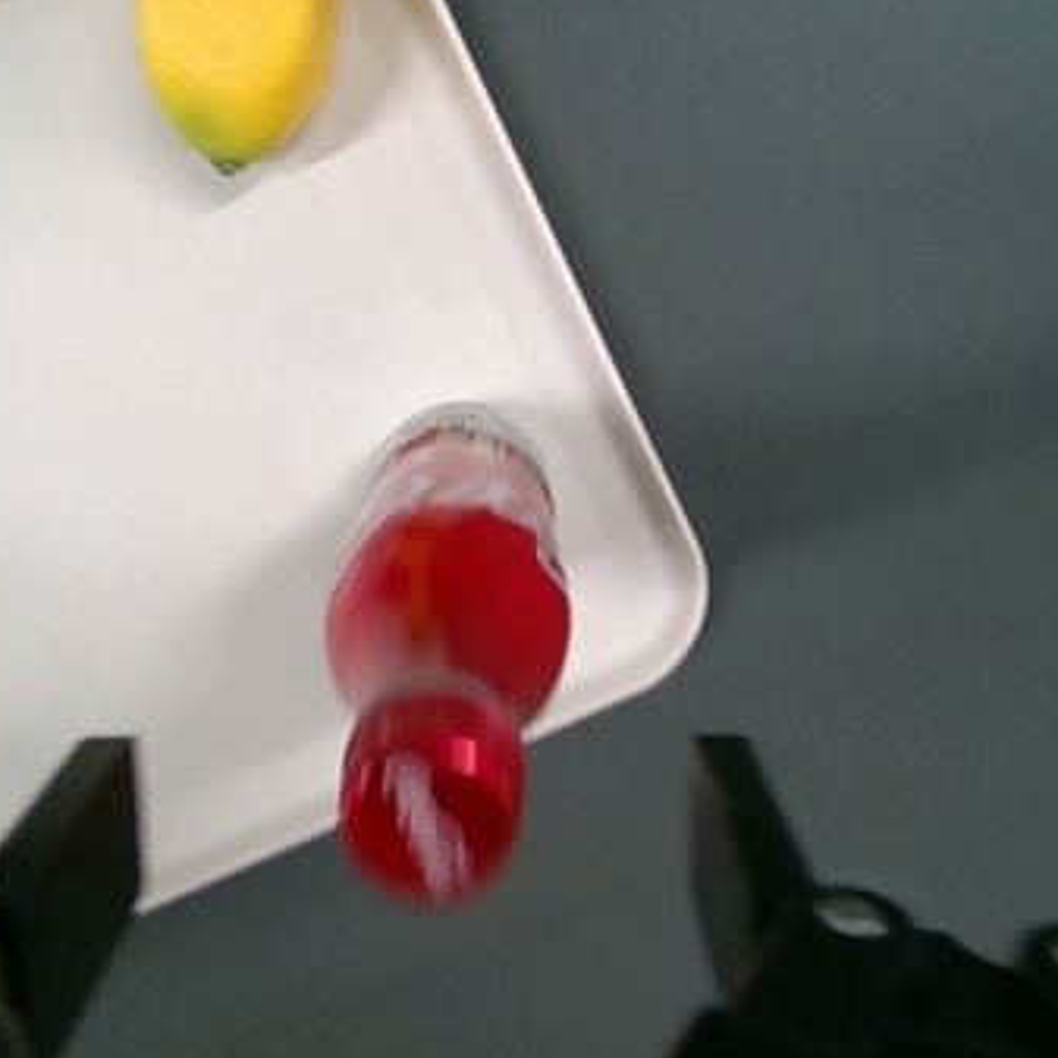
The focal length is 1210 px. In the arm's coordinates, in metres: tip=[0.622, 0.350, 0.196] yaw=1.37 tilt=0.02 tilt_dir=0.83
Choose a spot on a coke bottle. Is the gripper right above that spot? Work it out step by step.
Coke bottle: at (450, 651)
Where the gripper would land: (411, 666)
Offset right in the picture: about 0.005 m
Offset up in the picture: about -0.005 m
Picture right, in the arm's axes = (cos(yaw), sin(yaw)) = (cos(1.37), sin(1.37)) = (0.199, 0.980)
Picture up, in the arm's axes = (-sin(yaw), cos(yaw)) = (-0.980, 0.199)
Move = offset right * picture right + offset up * picture up = 0.005 * (0.199, 0.980) + (-0.005) * (-0.980, 0.199) = (0.006, 0.004) m
Goal = tip + move = (0.622, 0.350) + (0.006, 0.004) = (0.628, 0.354) m
Distance to move = sqrt(0.006^2 + 0.004^2) = 0.007 m
Lined up (within 0.02 m)? 0.007 < 0.02, so yes
